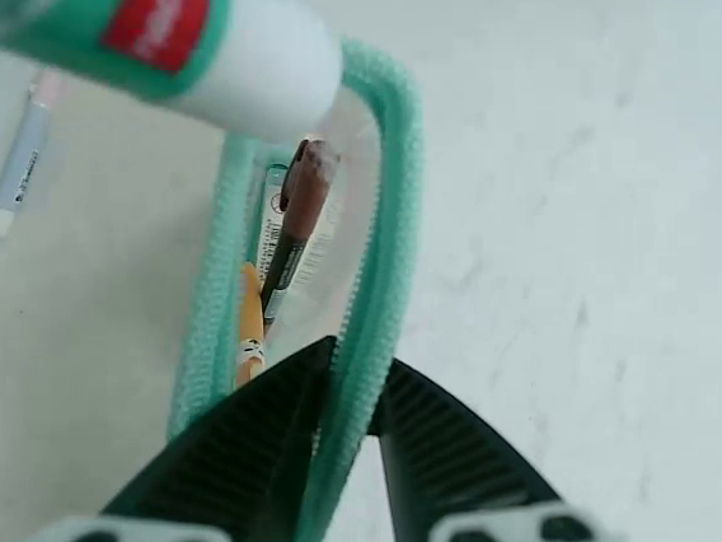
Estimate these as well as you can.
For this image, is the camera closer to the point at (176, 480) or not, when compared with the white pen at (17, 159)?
Yes
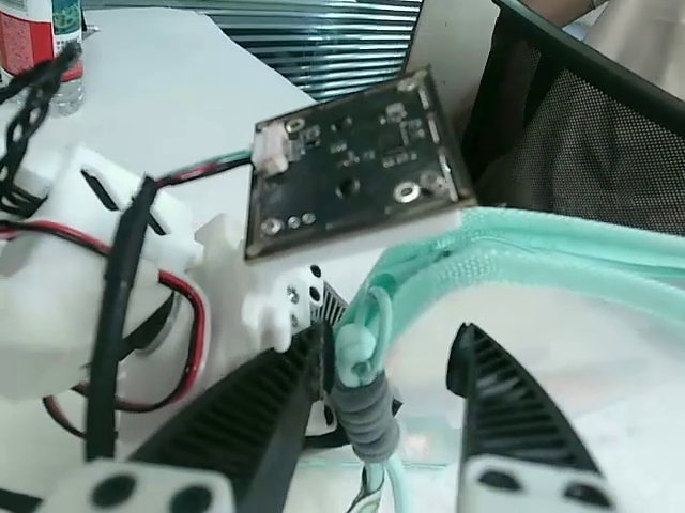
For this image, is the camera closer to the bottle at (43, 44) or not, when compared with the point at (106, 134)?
Yes
